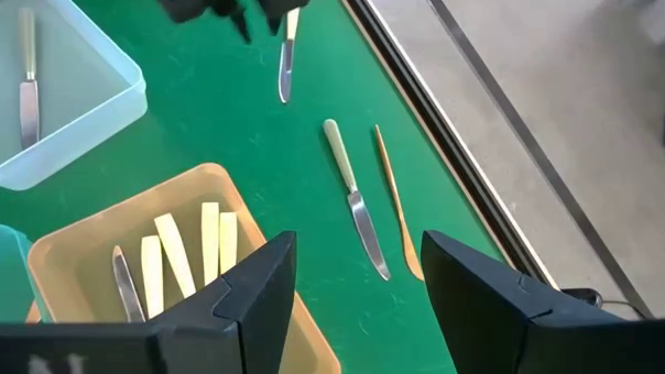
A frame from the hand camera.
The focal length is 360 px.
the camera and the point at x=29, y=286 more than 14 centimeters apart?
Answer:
yes
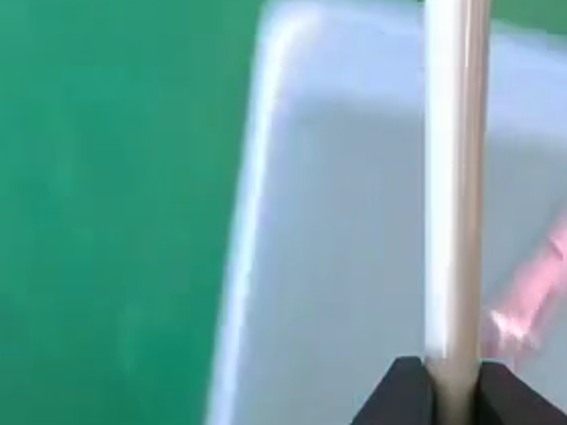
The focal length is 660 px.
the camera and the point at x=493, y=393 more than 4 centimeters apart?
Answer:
yes
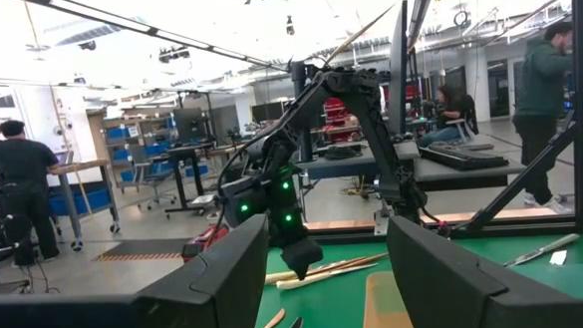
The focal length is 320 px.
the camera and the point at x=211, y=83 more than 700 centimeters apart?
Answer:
no
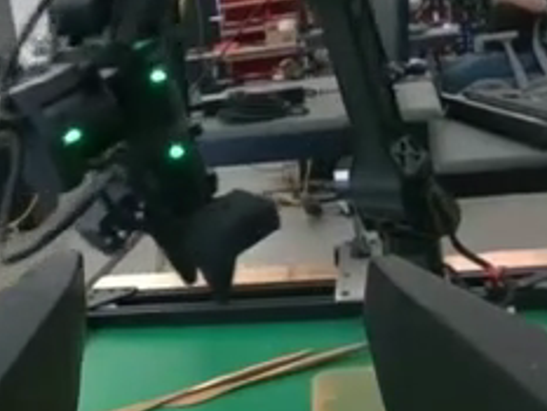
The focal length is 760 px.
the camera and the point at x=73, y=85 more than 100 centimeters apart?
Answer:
no
